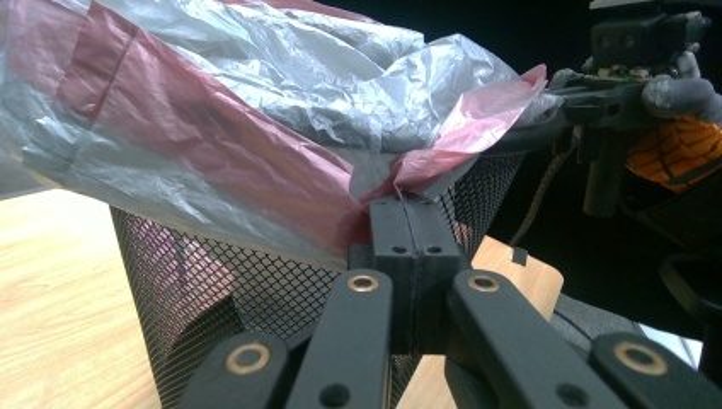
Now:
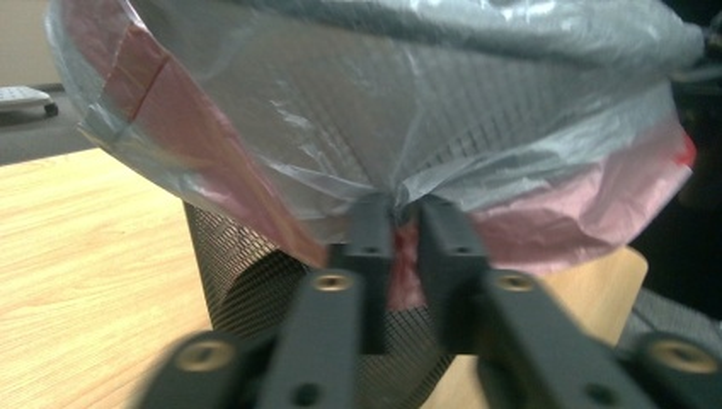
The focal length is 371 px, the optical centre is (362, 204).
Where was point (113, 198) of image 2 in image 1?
[34, 250]
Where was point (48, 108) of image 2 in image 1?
out of view
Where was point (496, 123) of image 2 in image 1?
hidden
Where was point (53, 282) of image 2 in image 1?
out of view
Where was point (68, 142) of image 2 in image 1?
out of view
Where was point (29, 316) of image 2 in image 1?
out of view
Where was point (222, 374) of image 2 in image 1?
on the gripper
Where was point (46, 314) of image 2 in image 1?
out of view
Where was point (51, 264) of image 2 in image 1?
out of view
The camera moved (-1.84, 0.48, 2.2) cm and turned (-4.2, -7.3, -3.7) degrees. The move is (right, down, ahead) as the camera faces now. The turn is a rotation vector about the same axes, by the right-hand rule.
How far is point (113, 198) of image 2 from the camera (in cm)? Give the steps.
Match in image 1: (34, 250)
Lens distortion: small
With the camera's turn undone = (34, 250) rotated by (4.2, 7.3, 3.7) degrees = (110, 202)
Shift in y = 202 - 198 = 4 px, too small to triangulate
Estimated depth ~ 41.6 cm
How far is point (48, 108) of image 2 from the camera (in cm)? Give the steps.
Match in image 1: out of view, so can't triangulate
Estimated depth ~ 166.1 cm
